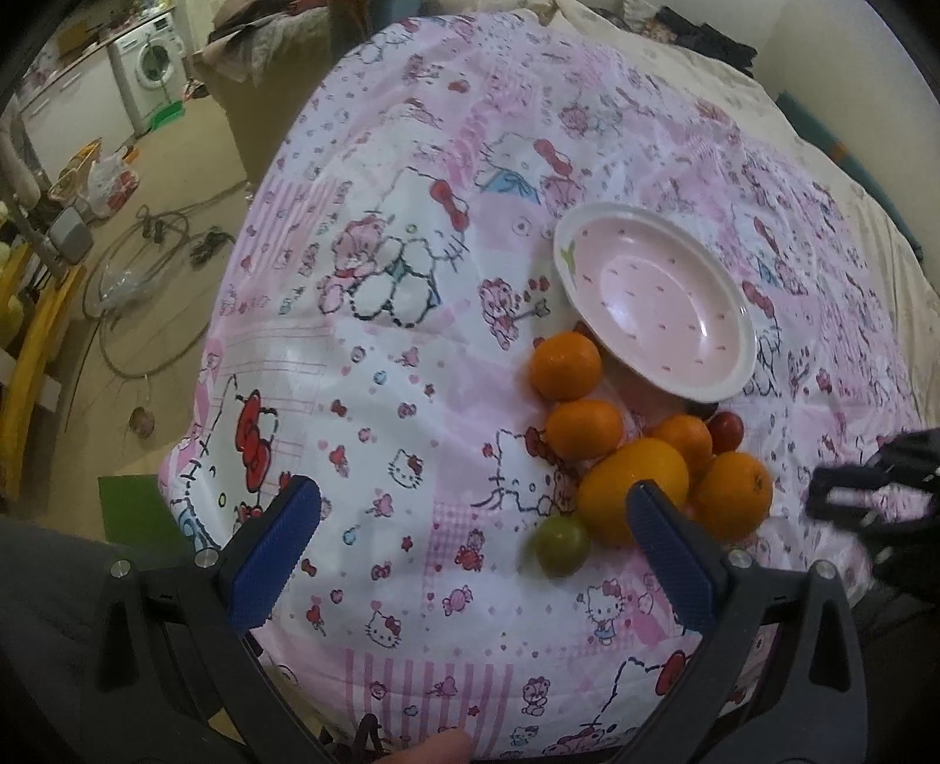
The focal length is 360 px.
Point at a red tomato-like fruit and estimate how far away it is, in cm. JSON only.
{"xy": [726, 428], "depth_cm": 20.7}
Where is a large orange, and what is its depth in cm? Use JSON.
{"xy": [566, 362], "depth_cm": 20.0}
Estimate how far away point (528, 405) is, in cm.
21.3
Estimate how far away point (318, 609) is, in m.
0.135
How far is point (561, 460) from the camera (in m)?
0.206
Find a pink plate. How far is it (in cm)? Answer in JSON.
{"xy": [654, 295], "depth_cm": 27.8}
